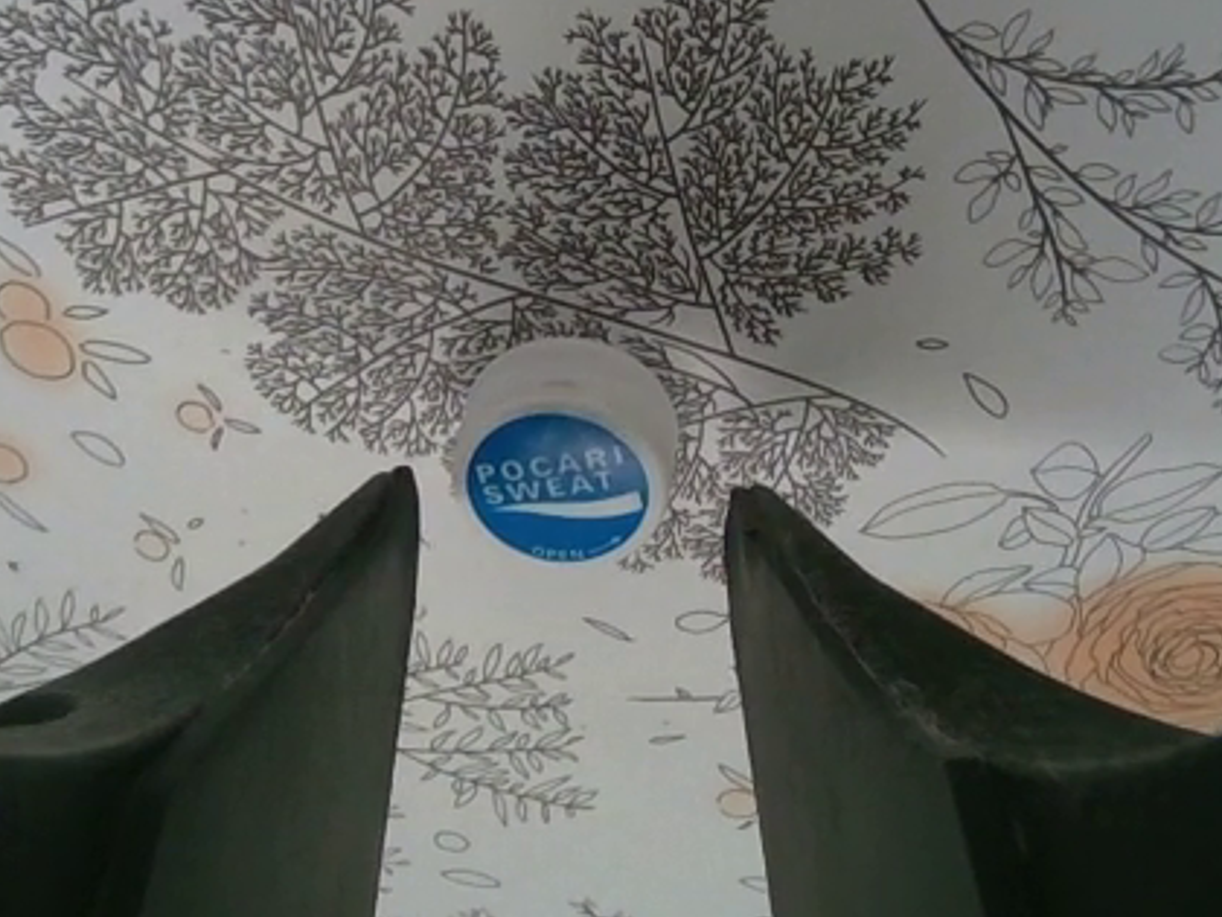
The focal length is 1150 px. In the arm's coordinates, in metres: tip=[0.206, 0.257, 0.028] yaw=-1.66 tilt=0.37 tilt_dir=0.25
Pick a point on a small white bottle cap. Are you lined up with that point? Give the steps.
Small white bottle cap: at (562, 464)
Going straight down, the gripper lands at: (573, 498)
Error right in the image: about -0.001 m
Error up in the image: about 0.006 m
Image right, in the arm's axes = (cos(yaw), sin(yaw)) = (cos(-1.66), sin(-1.66)) = (-0.089, -0.996)
Image up, in the arm's axes = (-sin(yaw), cos(yaw)) = (0.996, -0.089)
Move = error right * image right + error up * image up = -0.001 * (-0.089, -0.996) + 0.006 * (0.996, -0.089) = (0.006, 0.000) m
Target = tip + move = (0.206, 0.257) + (0.006, 0.000) = (0.212, 0.257) m
Distance to move = sqrt(0.006^2 + 0.000^2) = 0.006 m
Lined up (within 0.02 m)? 0.006 < 0.02, so yes
